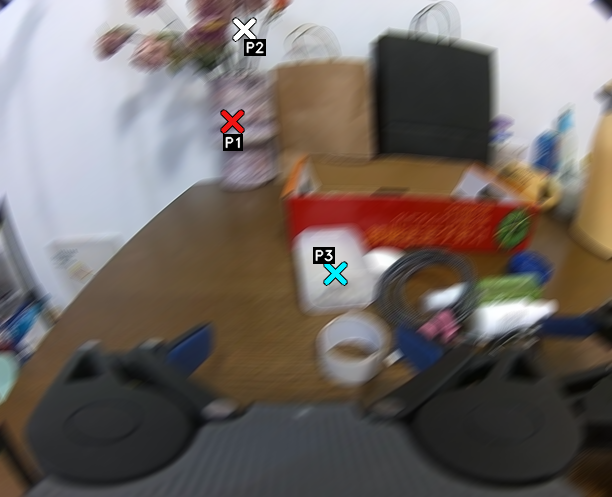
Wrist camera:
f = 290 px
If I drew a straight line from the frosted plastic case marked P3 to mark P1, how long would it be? 0.42 meters
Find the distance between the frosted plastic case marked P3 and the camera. 0.24 meters
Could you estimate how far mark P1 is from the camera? 0.50 meters
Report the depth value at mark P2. 0.39 meters
